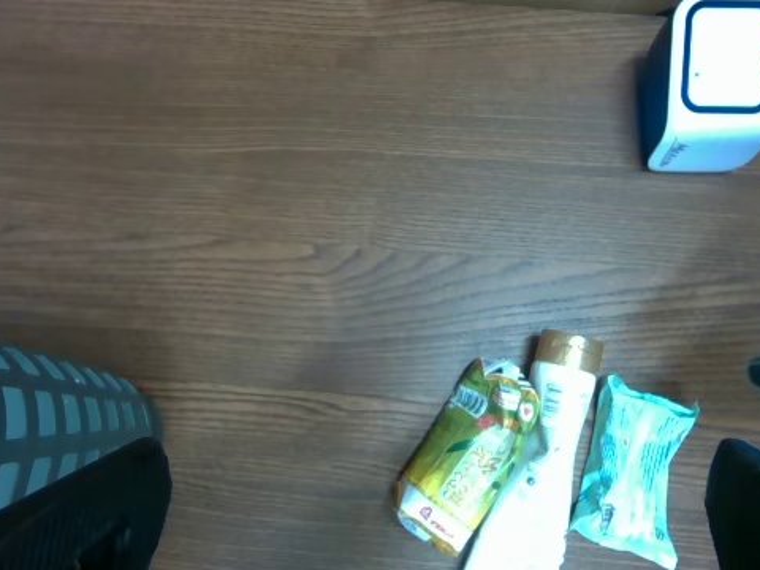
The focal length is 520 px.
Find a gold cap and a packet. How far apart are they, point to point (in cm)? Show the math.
Gold cap: pixel (566, 349), depth ≈ 37.7 cm
Packet: pixel (453, 477), depth ≈ 36.0 cm
Offset across the image ≈ 12.1 cm
Depth offset = 37.7 - 36.0 = 1.7 cm
Straight-line distance = √(offset across the image² + depth offset²) = √(12.1² + 1.7²) = 12.2 cm
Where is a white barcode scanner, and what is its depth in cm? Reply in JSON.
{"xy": [710, 73], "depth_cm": 39.9}
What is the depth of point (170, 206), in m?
0.446
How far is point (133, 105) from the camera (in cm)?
46.7
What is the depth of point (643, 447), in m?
0.377
